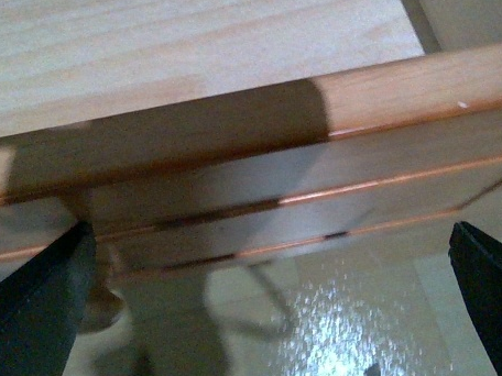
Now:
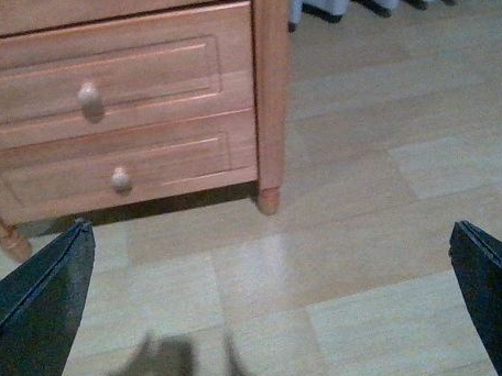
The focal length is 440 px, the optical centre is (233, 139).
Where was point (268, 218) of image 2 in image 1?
hidden
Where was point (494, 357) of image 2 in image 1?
on the gripper
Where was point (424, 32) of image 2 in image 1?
out of view
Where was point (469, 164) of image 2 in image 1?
out of view
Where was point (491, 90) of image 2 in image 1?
out of view
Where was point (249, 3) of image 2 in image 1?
out of view
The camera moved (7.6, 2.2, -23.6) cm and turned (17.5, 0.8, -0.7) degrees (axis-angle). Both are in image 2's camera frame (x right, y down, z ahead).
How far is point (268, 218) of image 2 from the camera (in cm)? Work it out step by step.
Same point in image 1: hidden, so can't triangulate
Estimated depth ≈ 74.3 cm
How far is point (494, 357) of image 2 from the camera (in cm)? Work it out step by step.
Same point in image 1: it moves with the camera, so can't triangulate
Estimated depth ≈ 8.7 cm
